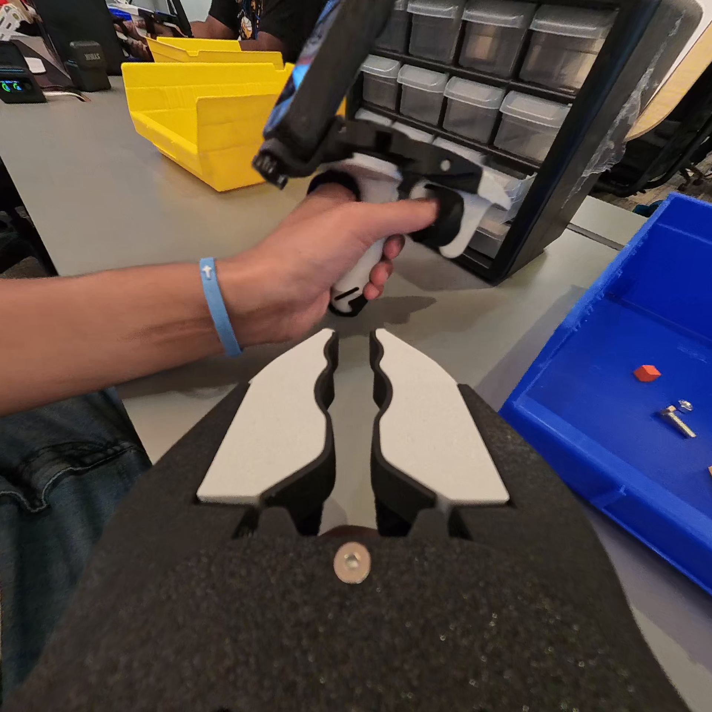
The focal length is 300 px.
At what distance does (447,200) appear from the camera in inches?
7.94

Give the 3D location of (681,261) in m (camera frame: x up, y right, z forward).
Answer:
(0.092, 0.317, 0.291)

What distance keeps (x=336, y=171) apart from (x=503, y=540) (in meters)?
0.220

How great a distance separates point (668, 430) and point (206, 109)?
0.531 meters

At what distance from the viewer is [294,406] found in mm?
86

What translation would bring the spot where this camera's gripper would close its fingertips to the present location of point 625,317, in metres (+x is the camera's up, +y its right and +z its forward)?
(0.031, 0.284, 0.171)

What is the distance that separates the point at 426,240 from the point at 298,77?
0.119 meters

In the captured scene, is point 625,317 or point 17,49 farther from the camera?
point 17,49

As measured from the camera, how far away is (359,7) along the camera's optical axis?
6.01 inches

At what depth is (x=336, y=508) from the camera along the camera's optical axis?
0.171 meters

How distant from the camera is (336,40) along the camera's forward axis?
0.155 meters

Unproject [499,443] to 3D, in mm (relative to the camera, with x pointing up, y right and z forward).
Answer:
(-22, 36, 75)

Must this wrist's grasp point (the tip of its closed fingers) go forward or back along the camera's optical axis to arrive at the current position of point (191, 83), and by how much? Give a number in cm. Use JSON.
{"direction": "forward", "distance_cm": 32.3}

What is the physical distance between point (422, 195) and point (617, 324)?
10.03 inches

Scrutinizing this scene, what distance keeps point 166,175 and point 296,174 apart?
1.236 feet

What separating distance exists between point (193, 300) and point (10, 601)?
0.670ft

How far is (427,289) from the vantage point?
1.039 ft

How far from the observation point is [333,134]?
0.173 meters

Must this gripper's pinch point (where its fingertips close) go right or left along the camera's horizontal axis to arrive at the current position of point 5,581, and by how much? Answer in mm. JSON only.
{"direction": "left", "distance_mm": 205}

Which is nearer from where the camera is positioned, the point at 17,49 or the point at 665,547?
the point at 665,547

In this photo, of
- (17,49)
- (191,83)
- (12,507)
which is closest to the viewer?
(12,507)

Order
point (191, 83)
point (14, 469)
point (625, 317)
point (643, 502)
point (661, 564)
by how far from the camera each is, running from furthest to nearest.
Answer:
1. point (191, 83)
2. point (625, 317)
3. point (14, 469)
4. point (661, 564)
5. point (643, 502)

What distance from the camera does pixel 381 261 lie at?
0.232 m

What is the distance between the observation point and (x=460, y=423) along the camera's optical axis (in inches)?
3.17

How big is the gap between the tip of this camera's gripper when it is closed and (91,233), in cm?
35.6

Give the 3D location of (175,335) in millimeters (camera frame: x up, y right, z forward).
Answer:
(12, -107, 178)

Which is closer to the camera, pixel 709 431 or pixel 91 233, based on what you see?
pixel 709 431
